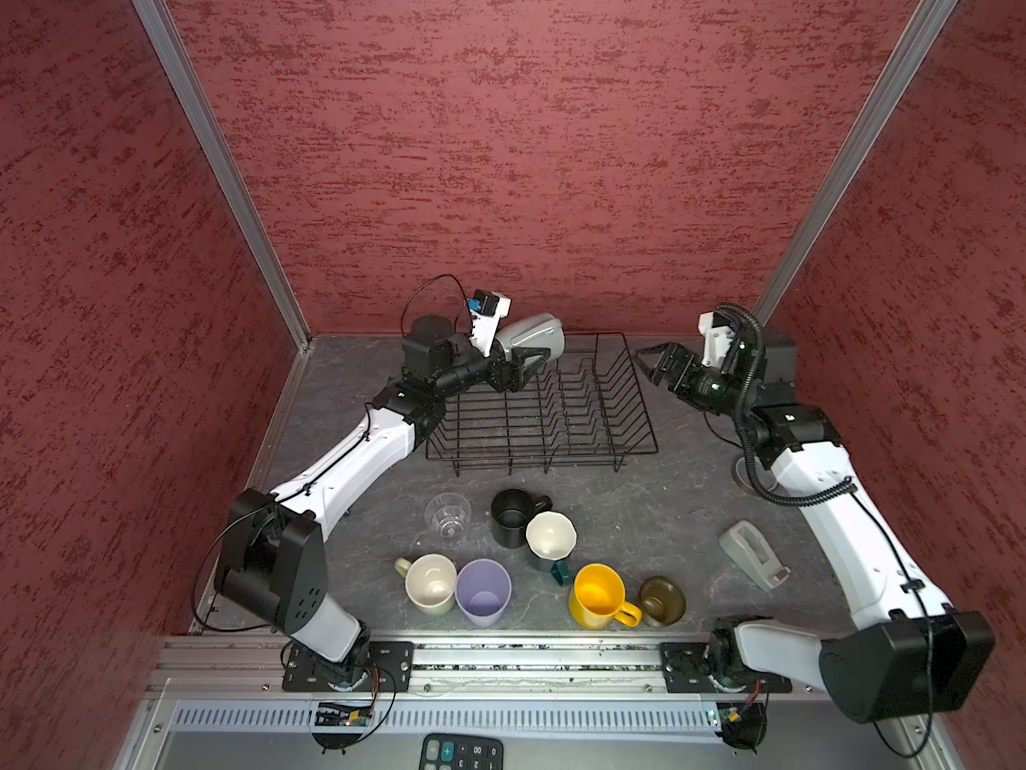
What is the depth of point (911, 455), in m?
0.78
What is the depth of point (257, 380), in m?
1.06
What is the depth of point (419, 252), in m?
1.07
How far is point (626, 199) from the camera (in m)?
0.96
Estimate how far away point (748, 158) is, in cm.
91.1
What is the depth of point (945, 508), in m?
0.71
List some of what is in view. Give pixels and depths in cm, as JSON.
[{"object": "clear glass cup", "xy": [448, 516], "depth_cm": 91.5}]
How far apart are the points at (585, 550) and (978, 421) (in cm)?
62.7
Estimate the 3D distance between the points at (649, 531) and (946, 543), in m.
0.44
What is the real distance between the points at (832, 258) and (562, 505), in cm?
76.2
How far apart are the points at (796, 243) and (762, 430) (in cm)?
70.4
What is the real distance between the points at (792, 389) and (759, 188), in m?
0.58
